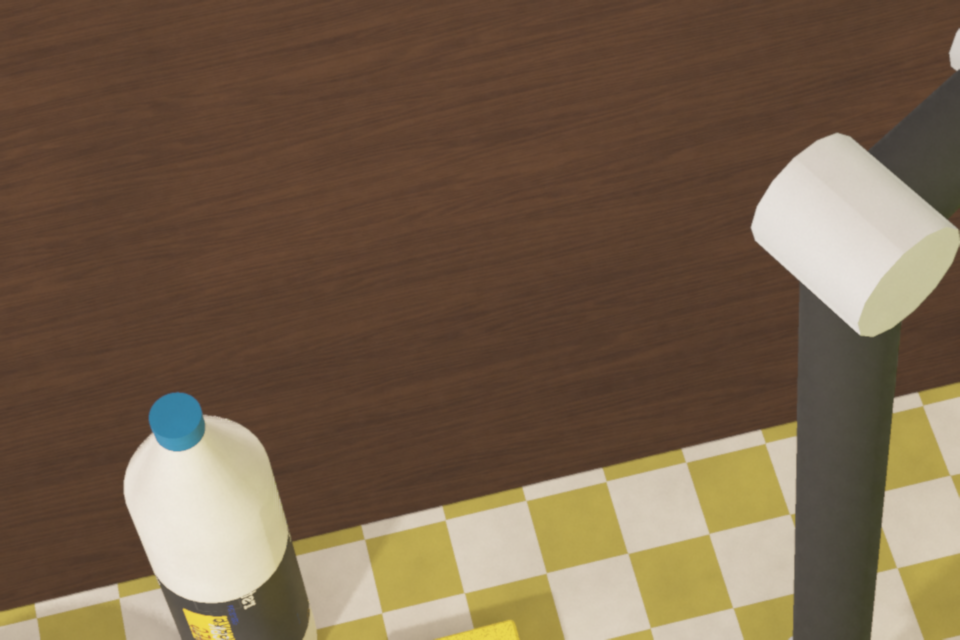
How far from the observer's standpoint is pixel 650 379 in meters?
2.402

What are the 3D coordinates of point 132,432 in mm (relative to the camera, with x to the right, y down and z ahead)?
(-352, 114, 2406)

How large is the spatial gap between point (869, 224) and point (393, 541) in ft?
2.432

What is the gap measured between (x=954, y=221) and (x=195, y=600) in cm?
125.0

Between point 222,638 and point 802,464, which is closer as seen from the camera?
point 802,464

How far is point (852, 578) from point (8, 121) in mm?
1582

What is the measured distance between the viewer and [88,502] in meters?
2.366

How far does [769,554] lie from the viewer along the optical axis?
162.7 centimetres

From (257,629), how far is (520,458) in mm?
879

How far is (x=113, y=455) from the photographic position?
2.393 meters

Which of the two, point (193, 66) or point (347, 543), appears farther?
point (193, 66)

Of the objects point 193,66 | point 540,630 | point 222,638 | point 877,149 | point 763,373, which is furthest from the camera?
point 193,66

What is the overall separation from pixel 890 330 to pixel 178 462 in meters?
0.486

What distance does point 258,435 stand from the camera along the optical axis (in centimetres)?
239.5

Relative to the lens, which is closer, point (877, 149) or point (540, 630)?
point (877, 149)

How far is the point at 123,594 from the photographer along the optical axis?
1.641m

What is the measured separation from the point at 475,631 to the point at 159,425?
1.060ft

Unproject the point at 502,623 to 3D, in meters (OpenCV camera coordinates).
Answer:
(0.015, 0.201, 1.576)

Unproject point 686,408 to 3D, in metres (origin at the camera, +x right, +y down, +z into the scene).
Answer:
(0.207, 0.089, 2.382)

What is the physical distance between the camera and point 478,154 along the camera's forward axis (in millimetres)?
2562

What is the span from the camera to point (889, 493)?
1646 millimetres

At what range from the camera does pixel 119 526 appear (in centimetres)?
235.0

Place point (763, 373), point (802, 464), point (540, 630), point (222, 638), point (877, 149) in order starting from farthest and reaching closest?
point (763, 373) > point (540, 630) > point (222, 638) > point (802, 464) > point (877, 149)
